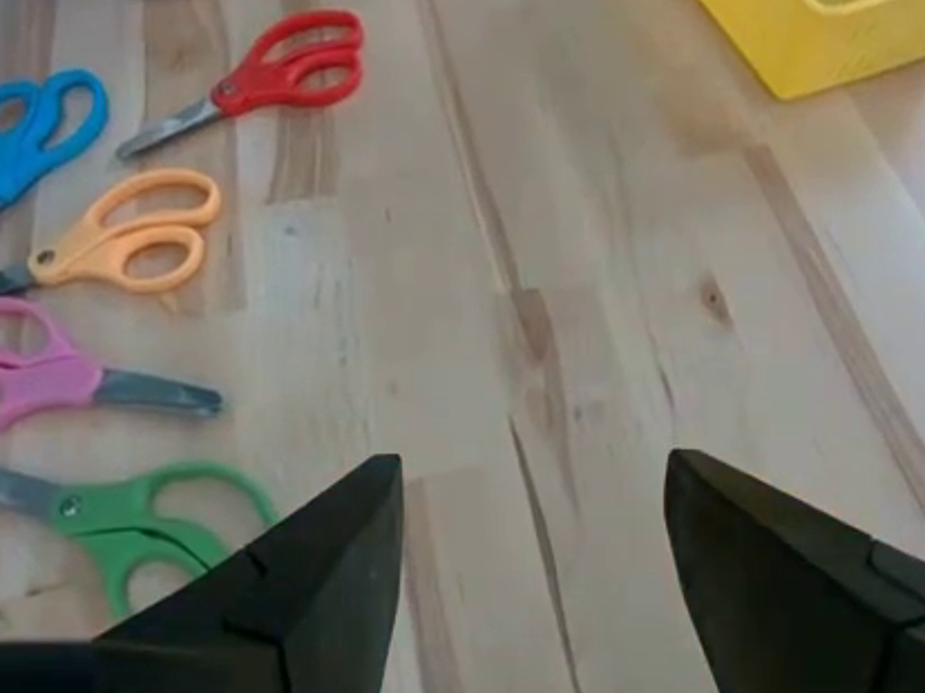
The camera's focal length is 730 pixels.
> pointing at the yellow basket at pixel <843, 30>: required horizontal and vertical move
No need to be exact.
Right: 5 inches; up: 3 inches
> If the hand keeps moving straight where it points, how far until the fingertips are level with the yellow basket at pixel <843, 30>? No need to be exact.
8 inches
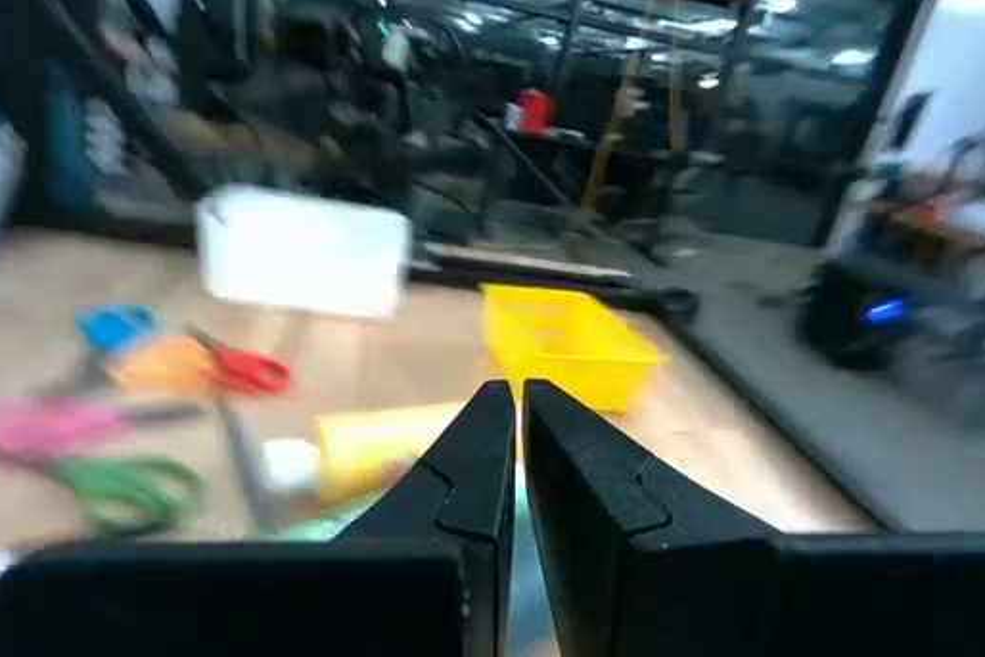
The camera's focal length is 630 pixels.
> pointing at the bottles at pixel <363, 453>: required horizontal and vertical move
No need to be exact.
Left: 3 inches; down: 5 inches
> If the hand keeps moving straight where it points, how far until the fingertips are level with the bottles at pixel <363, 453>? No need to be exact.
8 inches
